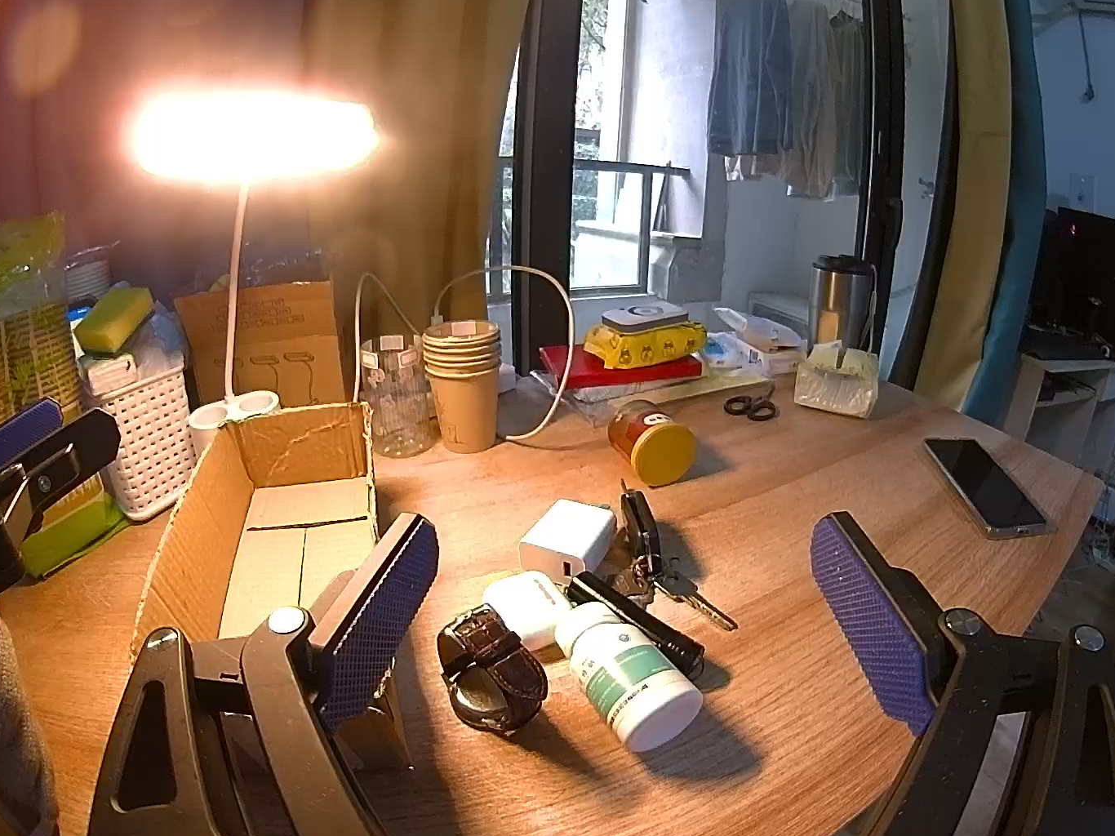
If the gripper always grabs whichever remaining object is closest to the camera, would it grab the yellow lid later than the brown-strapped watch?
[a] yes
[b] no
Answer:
[a] yes
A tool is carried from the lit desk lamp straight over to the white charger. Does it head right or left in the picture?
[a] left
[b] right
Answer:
[b] right
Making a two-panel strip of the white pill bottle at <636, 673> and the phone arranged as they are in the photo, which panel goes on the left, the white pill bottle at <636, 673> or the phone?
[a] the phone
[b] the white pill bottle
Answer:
[b] the white pill bottle
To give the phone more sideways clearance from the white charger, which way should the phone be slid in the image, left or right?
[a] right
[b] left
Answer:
[a] right
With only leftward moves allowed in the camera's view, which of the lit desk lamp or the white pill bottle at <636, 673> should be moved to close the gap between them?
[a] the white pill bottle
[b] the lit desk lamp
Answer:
[a] the white pill bottle
